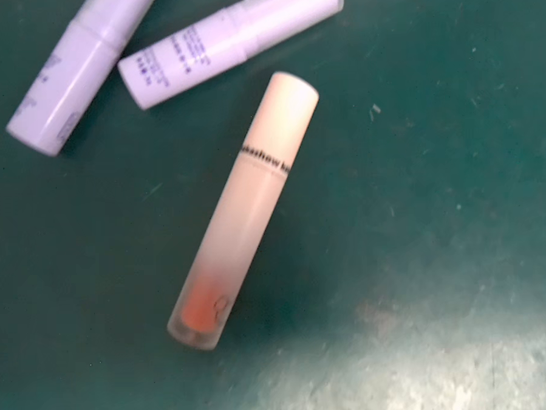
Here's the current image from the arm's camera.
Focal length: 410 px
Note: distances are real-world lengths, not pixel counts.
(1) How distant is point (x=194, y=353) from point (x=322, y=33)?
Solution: 12.2 cm
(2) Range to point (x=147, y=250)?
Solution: 15.5 cm
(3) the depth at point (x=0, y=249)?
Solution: 15.5 cm
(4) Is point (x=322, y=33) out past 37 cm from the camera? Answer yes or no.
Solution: no
